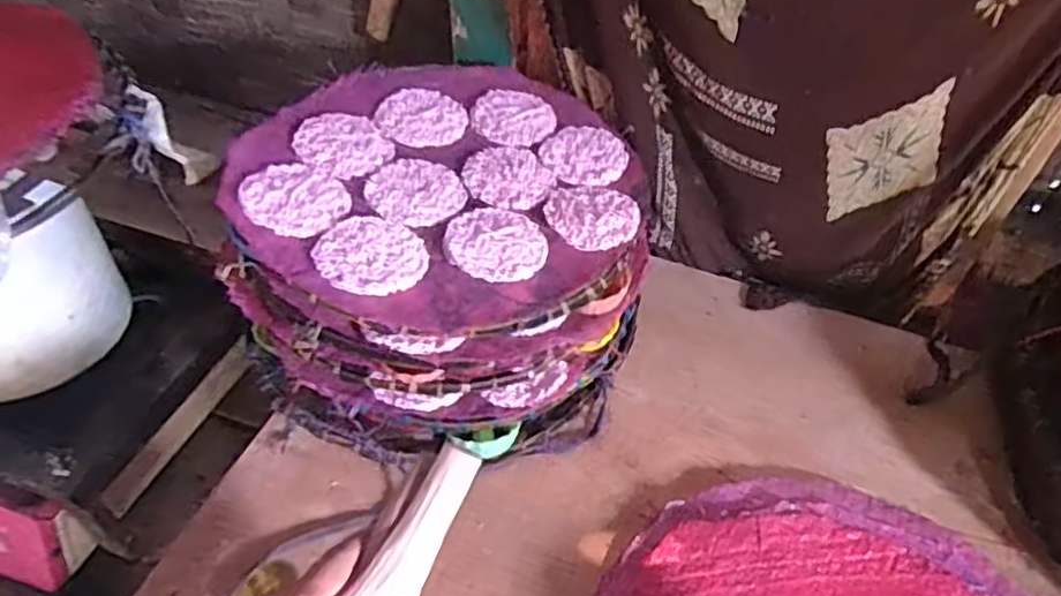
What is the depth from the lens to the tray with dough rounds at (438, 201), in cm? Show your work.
Edge pixels: (216, 198), (646, 198)
Actual span parallel to the image plane ≈ 37.6 cm
Span in pixels = 646 - 216 = 430 px
Focal length ≈ 710 px
Distance from the camera = focal length × actual span / span in pixels = 710 × 37.6 / 430 = 62.1 cm
